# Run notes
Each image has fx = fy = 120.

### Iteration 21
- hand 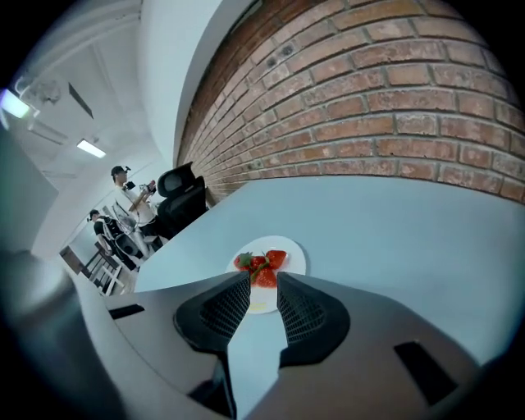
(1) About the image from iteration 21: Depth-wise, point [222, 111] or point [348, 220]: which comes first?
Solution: point [348, 220]
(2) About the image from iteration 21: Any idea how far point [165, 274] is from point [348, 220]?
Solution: 0.525 meters

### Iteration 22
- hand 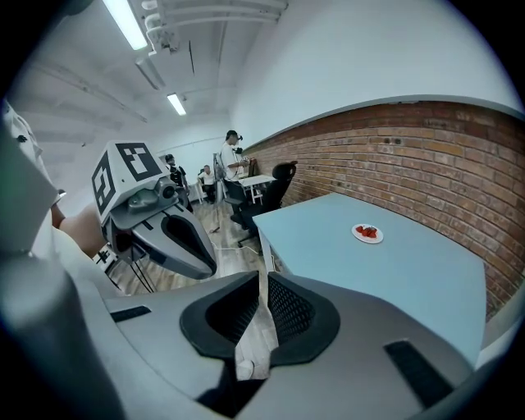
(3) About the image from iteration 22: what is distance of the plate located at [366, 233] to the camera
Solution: 0.460 meters
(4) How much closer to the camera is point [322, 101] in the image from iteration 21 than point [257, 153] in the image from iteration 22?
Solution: 2.472 meters
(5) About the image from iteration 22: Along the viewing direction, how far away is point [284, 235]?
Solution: 0.590 meters
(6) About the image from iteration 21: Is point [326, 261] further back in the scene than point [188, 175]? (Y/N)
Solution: N
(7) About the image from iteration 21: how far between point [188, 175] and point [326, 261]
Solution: 0.925 meters
